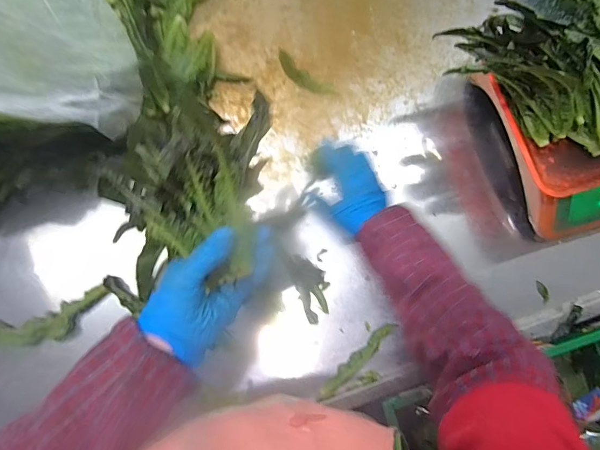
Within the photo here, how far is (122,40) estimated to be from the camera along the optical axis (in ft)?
1.62

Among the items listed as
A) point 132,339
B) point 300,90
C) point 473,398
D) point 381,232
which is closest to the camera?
point 473,398

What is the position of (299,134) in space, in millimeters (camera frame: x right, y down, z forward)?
(4, -143, 613)

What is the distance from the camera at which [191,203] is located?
0.38 m

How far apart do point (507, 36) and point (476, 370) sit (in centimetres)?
38.8

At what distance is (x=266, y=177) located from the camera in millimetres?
602

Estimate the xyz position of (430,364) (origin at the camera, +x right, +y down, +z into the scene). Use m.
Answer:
(0.133, 0.139, 0.391)

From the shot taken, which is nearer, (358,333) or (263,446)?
(263,446)

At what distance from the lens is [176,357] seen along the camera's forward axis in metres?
0.37

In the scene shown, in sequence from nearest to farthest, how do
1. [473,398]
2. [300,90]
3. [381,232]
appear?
1. [473,398]
2. [381,232]
3. [300,90]

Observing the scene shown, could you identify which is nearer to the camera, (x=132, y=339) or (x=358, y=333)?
(x=132, y=339)

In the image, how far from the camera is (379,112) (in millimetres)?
609

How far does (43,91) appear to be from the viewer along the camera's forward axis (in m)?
0.48

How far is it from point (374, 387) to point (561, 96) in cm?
42.8

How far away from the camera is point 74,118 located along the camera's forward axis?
494 millimetres

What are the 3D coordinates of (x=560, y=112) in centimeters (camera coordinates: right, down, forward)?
(30.5, -13.1, 41.3)

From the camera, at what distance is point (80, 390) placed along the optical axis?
347 millimetres

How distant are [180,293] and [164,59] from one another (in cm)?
37.9

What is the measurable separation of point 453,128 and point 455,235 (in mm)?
174

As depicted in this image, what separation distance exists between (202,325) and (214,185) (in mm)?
129

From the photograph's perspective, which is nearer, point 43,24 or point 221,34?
point 43,24

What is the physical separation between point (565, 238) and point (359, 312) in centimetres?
32.3

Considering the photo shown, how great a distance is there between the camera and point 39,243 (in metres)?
0.62
